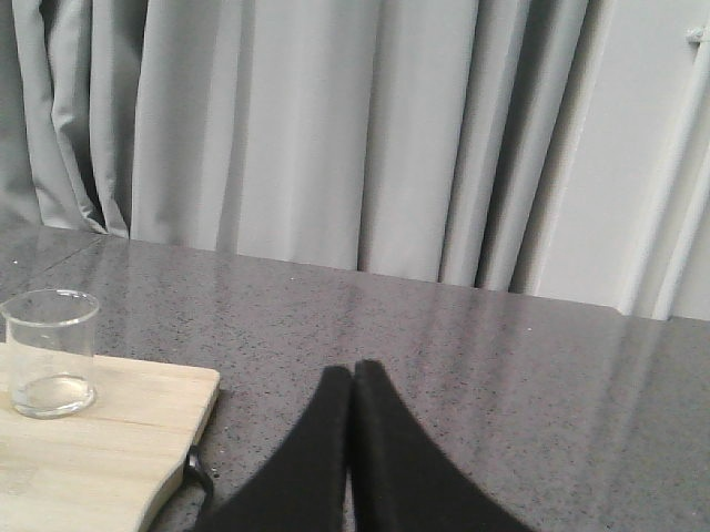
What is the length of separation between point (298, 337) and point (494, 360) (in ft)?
0.613

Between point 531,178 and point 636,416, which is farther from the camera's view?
point 531,178

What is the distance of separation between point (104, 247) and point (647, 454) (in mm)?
594

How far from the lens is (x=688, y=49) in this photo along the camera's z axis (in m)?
0.651

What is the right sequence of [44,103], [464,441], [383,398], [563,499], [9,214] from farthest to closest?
[9,214]
[44,103]
[464,441]
[563,499]
[383,398]

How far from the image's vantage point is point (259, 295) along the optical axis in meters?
0.587

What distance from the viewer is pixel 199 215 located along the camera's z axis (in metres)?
0.716

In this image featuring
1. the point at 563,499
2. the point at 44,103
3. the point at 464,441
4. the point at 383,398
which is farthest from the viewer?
the point at 44,103

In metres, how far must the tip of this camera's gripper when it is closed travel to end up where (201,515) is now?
0.206

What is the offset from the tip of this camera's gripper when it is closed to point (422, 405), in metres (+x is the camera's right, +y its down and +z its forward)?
(0.048, 0.086, 0.305)

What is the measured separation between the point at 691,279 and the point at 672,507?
18.24 inches

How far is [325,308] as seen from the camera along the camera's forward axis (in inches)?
22.74

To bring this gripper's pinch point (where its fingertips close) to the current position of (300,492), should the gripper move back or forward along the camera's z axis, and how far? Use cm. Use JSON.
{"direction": "back", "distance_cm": 4.8}

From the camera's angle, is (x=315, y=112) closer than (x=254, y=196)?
Yes

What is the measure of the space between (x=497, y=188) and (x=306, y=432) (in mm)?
668

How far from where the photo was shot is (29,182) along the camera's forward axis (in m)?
0.693

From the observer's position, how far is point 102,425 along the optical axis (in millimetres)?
312

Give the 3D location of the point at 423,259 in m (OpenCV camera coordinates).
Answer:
(0.085, 0.008, 0.719)

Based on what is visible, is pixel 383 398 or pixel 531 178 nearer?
pixel 383 398

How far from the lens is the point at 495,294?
2.355 feet

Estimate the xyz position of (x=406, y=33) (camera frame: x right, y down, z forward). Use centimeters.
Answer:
(5.6, -26.1, 64.8)

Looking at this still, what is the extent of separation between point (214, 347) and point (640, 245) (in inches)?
21.83

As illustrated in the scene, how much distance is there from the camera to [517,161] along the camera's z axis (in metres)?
0.693

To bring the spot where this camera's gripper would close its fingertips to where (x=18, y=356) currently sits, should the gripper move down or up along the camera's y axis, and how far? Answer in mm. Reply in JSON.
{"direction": "down", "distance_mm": 24}

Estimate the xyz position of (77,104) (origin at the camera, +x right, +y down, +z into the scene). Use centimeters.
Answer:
(-32.8, -17.4, 63.9)

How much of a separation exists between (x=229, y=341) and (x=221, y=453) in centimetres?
15.0

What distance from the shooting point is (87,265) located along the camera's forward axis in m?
0.592
